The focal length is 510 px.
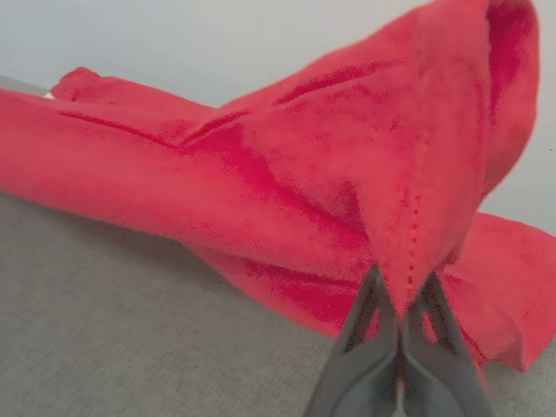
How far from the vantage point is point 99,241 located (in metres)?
0.33

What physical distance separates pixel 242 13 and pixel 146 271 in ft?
1.11

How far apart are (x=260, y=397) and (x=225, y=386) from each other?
1.8 centimetres

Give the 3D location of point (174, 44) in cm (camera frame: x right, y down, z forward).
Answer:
(-11.9, -19.3, 62.7)

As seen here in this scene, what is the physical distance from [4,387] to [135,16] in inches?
18.88

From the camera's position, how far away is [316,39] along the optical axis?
513 millimetres

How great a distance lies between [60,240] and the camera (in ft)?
1.10

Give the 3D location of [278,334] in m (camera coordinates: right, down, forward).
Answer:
(0.001, 0.066, 0.273)

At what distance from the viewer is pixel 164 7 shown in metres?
0.60

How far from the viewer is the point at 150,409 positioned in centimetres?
24.9

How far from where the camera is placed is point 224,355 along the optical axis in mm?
265

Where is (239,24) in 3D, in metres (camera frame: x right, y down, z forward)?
(-0.040, -0.198, 0.557)

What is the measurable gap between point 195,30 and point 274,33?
0.343 ft

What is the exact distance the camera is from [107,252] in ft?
1.07

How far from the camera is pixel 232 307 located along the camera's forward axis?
0.29 m

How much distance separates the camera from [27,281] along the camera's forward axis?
31.3cm
